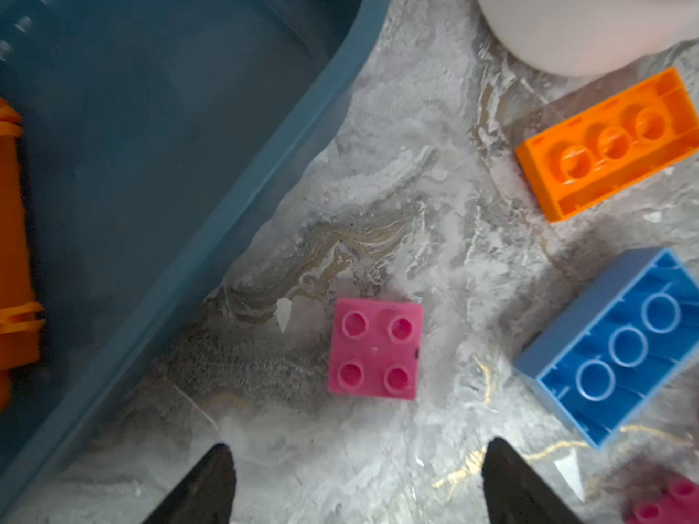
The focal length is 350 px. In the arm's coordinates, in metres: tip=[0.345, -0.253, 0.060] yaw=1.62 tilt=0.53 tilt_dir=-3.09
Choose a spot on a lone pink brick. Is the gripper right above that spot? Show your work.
Lone pink brick: pixel (376, 348)
Where the gripper would land: (354, 403)
Gap right in the image ≈ 0.007 m
Gap up in the image ≈ 0.024 m
Image right, in the arm's axes = (cos(yaw), sin(yaw)) = (cos(1.62), sin(1.62)) = (-0.049, 0.999)
Image up, in the arm's axes = (-sin(yaw), cos(yaw)) = (-0.999, -0.049)
Move = gap right × image right + gap up × image up = 0.007 × (-0.049, 0.999) + 0.024 × (-0.999, -0.049) = (-0.024, 0.006) m
New position = tip + move = (0.345, -0.253) + (-0.024, 0.006) = (0.321, -0.247) m
Distance to move = √((-0.024)² + 0.006²) = 0.025 m
Lined up (within 0.02 m)? 0.025 ≥ 0.02, so no
